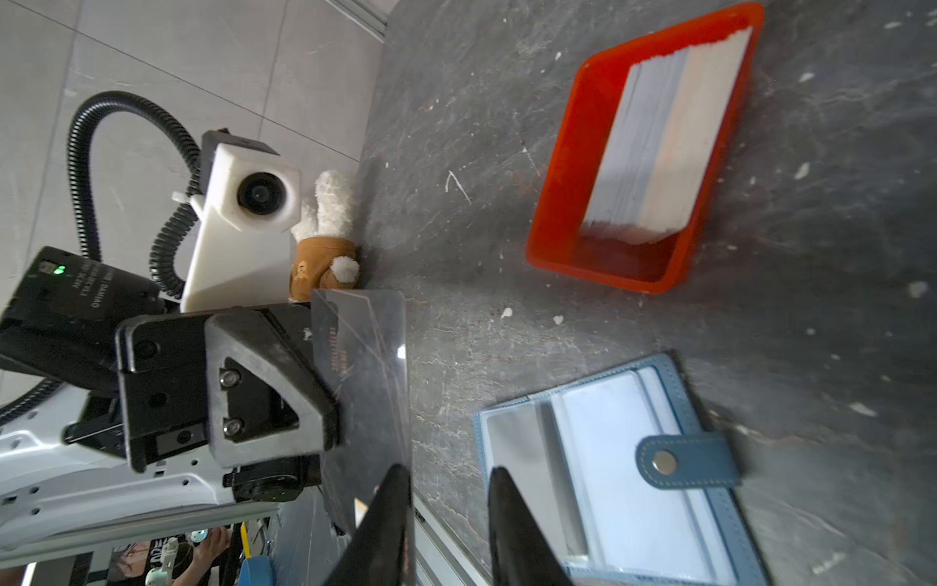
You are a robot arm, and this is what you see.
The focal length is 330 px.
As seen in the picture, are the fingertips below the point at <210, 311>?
Yes.
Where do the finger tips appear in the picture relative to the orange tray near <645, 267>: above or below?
Below.
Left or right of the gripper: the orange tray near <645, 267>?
Right.
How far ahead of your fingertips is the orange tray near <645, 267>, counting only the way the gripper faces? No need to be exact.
About 12cm.
